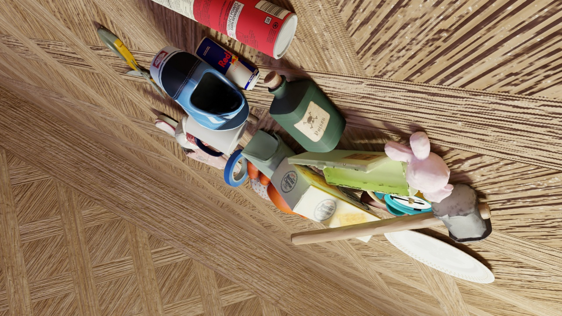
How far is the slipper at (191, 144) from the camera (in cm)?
112.1
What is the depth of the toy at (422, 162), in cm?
53.3
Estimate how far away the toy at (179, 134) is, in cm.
91.7
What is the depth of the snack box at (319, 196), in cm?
75.5
